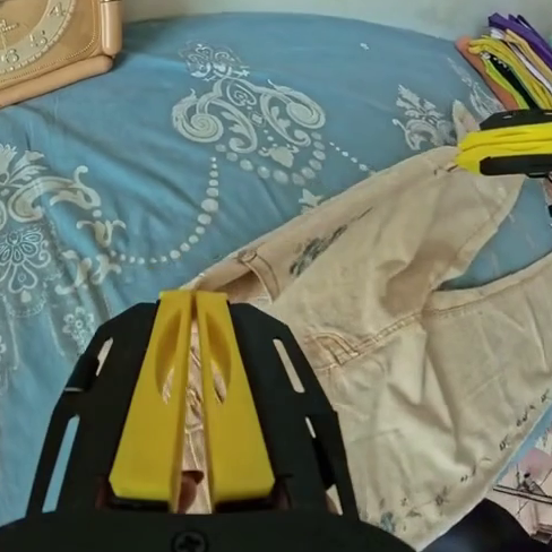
pixel <393, 518> camera distance (centimetres) ... 31.5
pixel <97, 415> depth estimate (centimetres) ... 6.3
pixel <345, 108> z distance from camera (centimetres) ... 54.4
pixel <403, 290> depth (centimetres) ... 40.4
pixel <427, 261> z-depth (centimetres) ... 45.0
closer to viewer pixel <241, 170> vs pixel <26, 267> ... pixel <26, 267>
3D dist pixel <393, 518> to pixel <427, 261> (centimetres) ... 34.0
